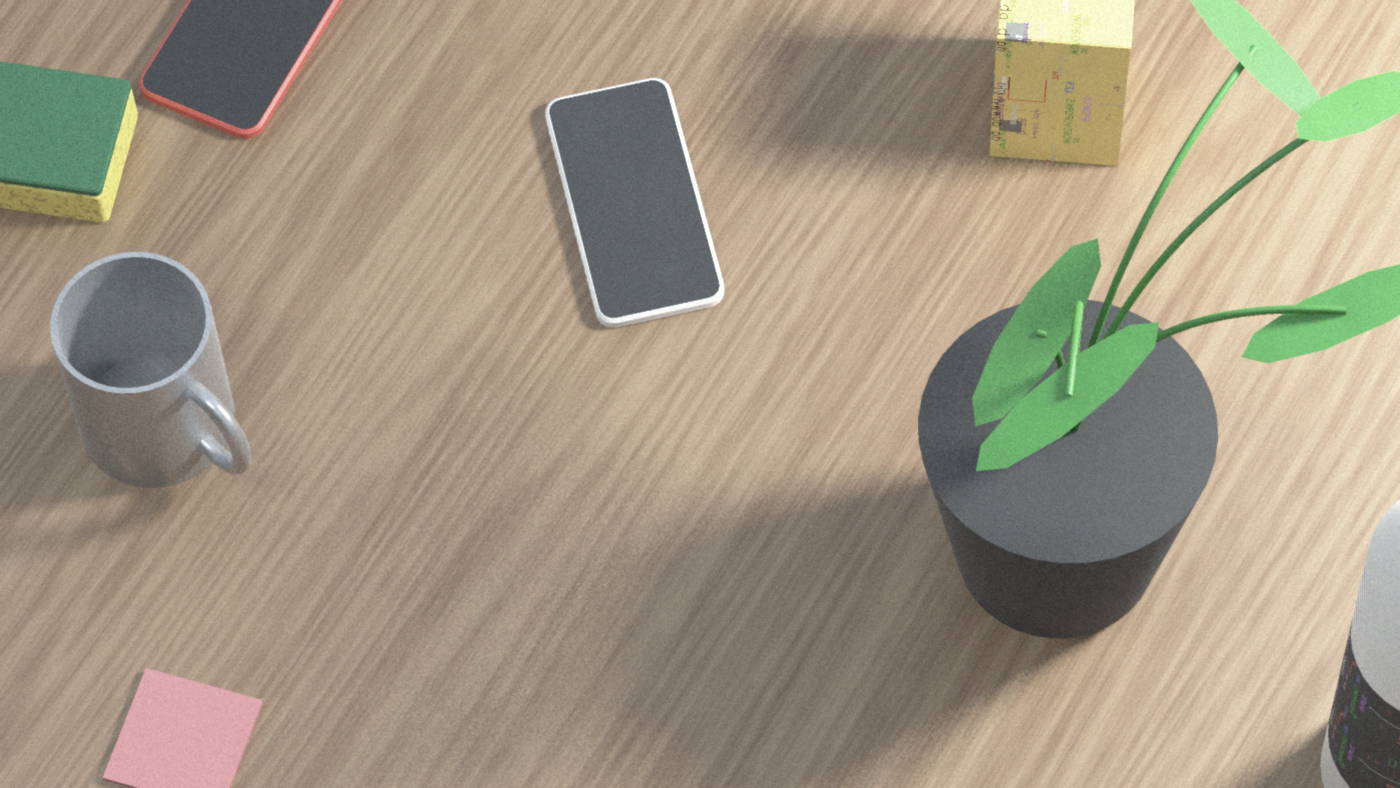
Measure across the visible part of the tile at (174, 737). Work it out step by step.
Physical size ≈ 6.4 cm
Edge pixels: (124, 724), (242, 756)
Size in the image = √((242 - 124)² + (756 - 724)²) = 122 px
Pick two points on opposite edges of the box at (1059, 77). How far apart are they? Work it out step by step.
Physical size ≈ 6.9 cm
Edge pixels: (994, 73), (1126, 83)
Size in the image = √((1126 - 994)² + (83 - 73)²) = 132 px
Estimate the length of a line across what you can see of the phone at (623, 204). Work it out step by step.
Physical size ≈ 6.9 cm
Edge pixels: (571, 218), (696, 186)
Size in the image = √((696 - 571)² + (218 - 186)²) = 129 px
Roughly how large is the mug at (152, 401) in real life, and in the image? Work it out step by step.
Physical size ≈ 12.9 cm
Edge pixels: (112, 255), (175, 484)
Size in the image = √((175 - 112)² + (484 - 255)²) = 238 px
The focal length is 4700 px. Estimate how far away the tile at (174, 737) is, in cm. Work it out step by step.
Depth = focal length · physical size / size in the image = 4700 · 6.4 / 122 = 246.6 cm
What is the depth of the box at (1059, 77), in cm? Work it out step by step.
Depth = focal length · physical size / size in the image = 4700 · 6.9 / 132 = 245.7 cm
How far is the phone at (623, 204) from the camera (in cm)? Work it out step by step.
Depth = focal length · physical size / size in the image = 4700 · 6.9 / 129 = 251.4 cm
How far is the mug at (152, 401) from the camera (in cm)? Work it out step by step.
Depth = focal length · physical size / size in the image = 4700 · 12.9 / 238 = 254.7 cm
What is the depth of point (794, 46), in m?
2.576
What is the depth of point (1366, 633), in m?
2.189
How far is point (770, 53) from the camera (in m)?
2.574
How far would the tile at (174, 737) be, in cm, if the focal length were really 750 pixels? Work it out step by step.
Depth = focal length · physical size / size in the image = 750 · 6.4 / 122 = 39.3 cm
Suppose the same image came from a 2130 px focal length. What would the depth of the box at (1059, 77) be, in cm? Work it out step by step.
Depth = focal length · physical size / size in the image = 2130 · 6.9 / 132 = 111.3 cm
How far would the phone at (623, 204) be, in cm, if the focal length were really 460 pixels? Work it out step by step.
Depth = focal length · physical size / size in the image = 460 · 6.9 / 129 = 24.6 cm
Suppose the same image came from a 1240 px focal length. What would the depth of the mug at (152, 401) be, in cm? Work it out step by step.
Depth = focal length · physical size / size in the image = 1240 · 12.9 / 238 = 67.2 cm
